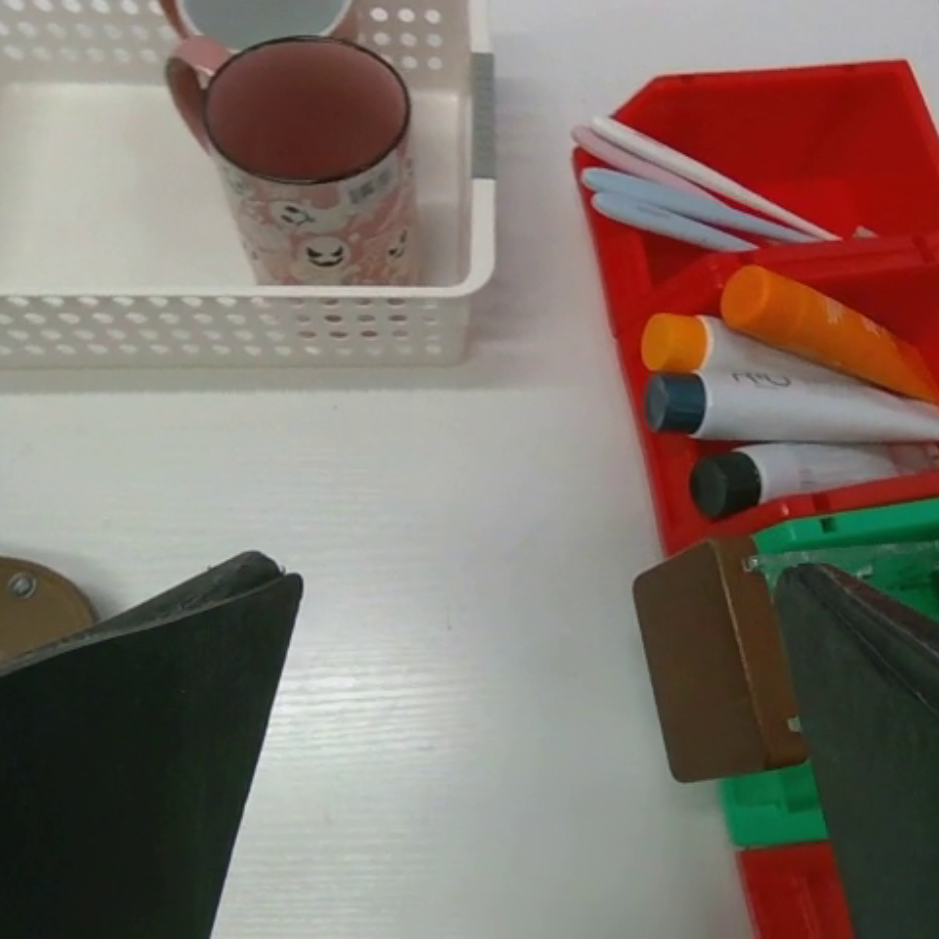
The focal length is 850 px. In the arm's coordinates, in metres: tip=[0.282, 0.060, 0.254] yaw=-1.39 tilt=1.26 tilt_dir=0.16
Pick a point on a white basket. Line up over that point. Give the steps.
White basket: pixel (44, 255)
Where the gripper would land: (504, 714)
Error right in the picture ~ -0.252 m
Error up in the picture ~ 0.233 m
Picture right, in the arm's axes = (cos(yaw), sin(yaw)) = (cos(-1.39), sin(-1.39)) = (0.180, -0.984)
Picture up, in the arm's axes = (-sin(yaw), cos(yaw)) = (0.984, 0.180)
Move = error right * picture right + error up * picture up = -0.252 * (0.180, -0.984) + 0.233 * (0.984, 0.180) = (0.184, 0.290) m
Target = tip + move = (0.282, 0.060) + (0.184, 0.290) = (0.466, 0.350) m
Length of the move = sqrt(0.184**2 + 0.290**2) = 0.343 m
Already lined up (within 0.02 m)? 0.343 >= 0.02, so no
